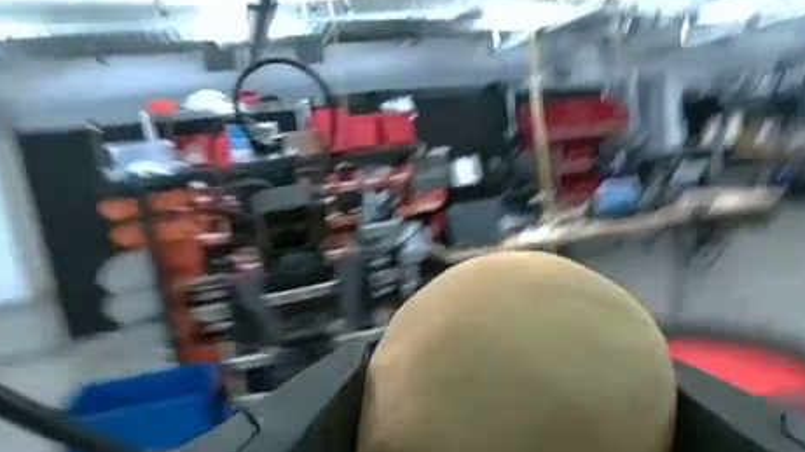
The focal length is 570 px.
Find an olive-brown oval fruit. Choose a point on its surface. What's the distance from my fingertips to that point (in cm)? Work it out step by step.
Where the fingertips would meet: pixel (488, 362), depth ≈ 10.9 cm
Olive-brown oval fruit: pixel (514, 438), depth ≈ 7.7 cm
Forward = object depth − fingertip depth = 7.7 − 10.9 = -3.2 cm
Right of the fingertips ≈ 0.0 cm
Down from the fingertips ≈ 0.5 cm
Total distance = √(forward² + right² + down²) = √((-3.2)² + 0.0² + 0.5²) = 3.2 cm
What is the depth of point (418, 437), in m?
0.079
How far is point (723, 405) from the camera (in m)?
0.075
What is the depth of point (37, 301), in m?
4.600
